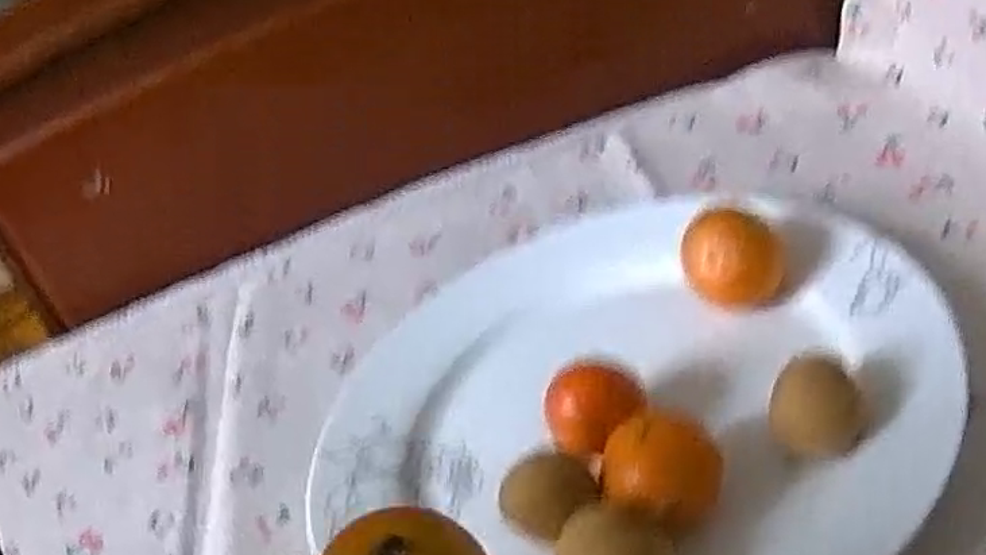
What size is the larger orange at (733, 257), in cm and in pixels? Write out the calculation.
True size ≈ 3.1 cm
Edges: (733, 208), (733, 307)
Size in the image = 307 − 208 = 99 px
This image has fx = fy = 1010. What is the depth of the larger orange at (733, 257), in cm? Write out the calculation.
Distance from the camera = focal length × true size / size in the image = 1010 × 3.1 / 99 = 31.6 cm
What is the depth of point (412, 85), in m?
0.442
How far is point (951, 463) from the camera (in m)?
0.227
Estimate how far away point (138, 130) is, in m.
0.450
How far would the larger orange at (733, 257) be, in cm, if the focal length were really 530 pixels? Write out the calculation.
Distance from the camera = focal length × true size / size in the image = 530 × 3.1 / 99 = 16.6 cm
